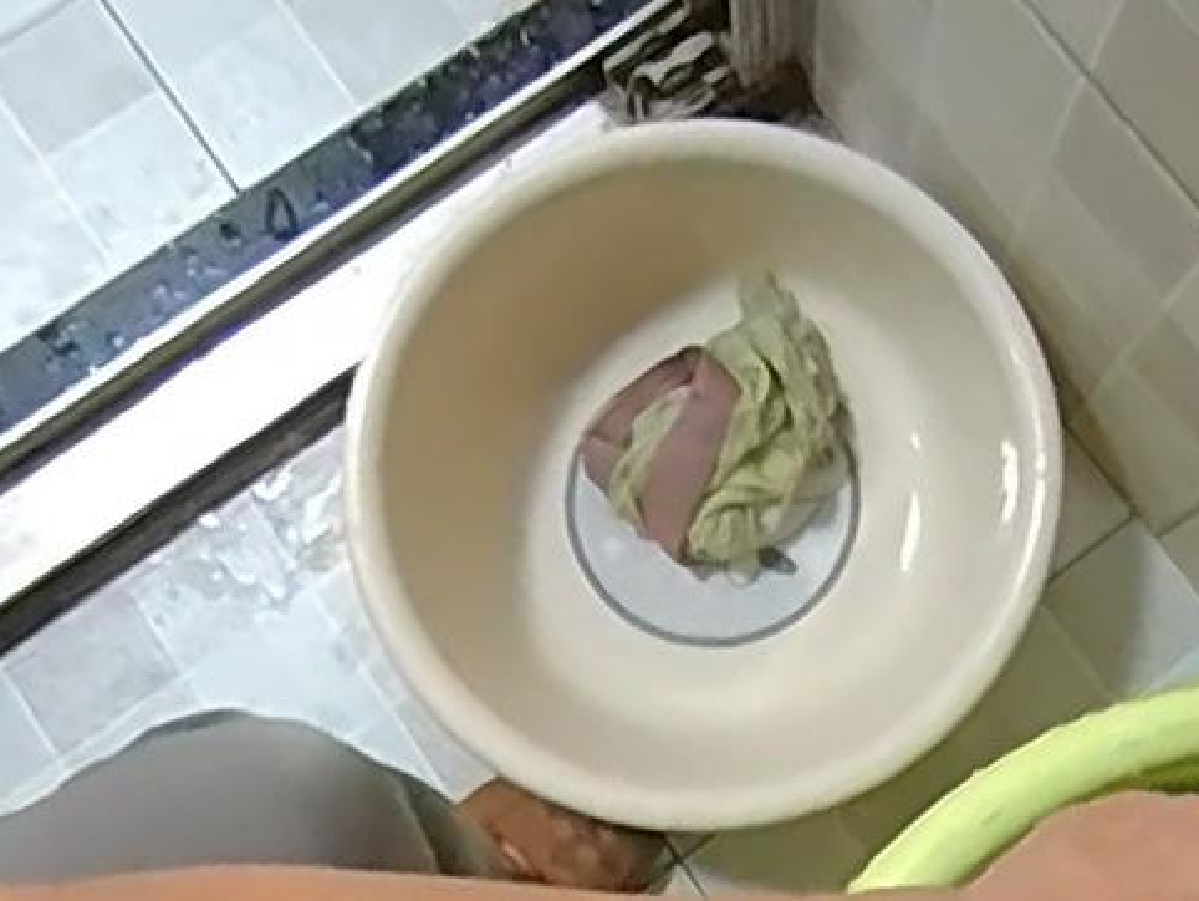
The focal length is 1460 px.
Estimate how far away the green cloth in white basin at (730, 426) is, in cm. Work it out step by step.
Opposite edges: (621, 519), (824, 336)
Physical size: about 13.9 cm
Apparent size = sqrt((824 - 621)^2 + (519 - 336)^2) = 273 px
Depth = focal length * physical size / apparent size = 1460 * 13.9 / 273 = 74.3 cm
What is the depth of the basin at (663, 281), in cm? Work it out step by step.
Opposite edges: (347, 472), (1062, 472)
Physical size: about 35.5 cm
Apparent size = 1062 - 347 = 715 px
Depth = focal length * physical size / apparent size = 1460 * 35.5 / 715 = 72.5 cm
